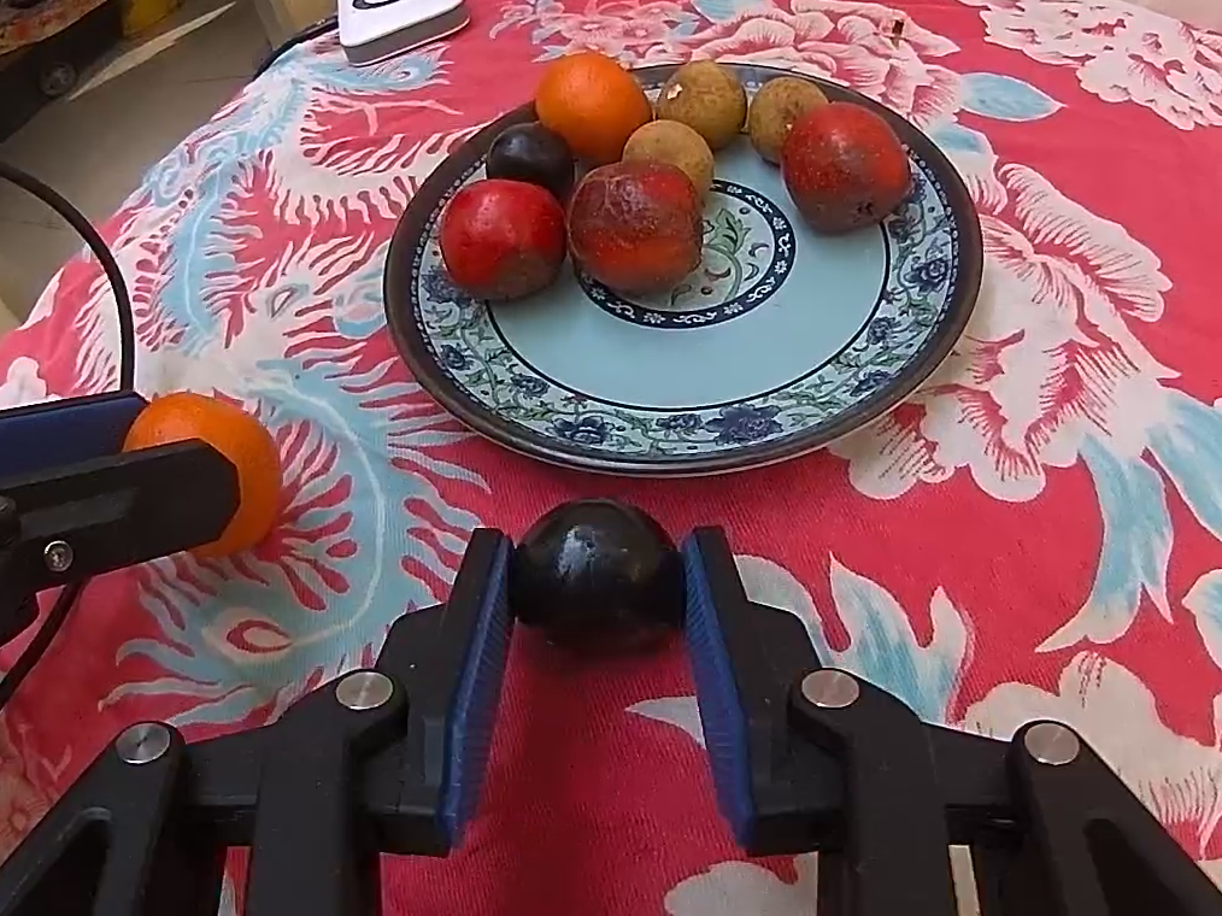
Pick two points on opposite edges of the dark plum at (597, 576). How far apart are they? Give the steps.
Real span ≈ 2.4 cm
Edges: (597, 500), (597, 649)
Span in the image = 649 - 500 = 149 px
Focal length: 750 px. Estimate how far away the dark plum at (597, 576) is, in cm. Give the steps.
Distance from the camera = focal length · real span / span in the image = 750 · 2.4 / 149 = 12.1 cm
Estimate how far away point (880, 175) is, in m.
0.16
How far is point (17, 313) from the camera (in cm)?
93.6
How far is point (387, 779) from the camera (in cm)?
6.8
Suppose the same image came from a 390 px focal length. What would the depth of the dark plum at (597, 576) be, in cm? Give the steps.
Distance from the camera = focal length · real span / span in the image = 390 · 2.4 / 149 = 6.3 cm
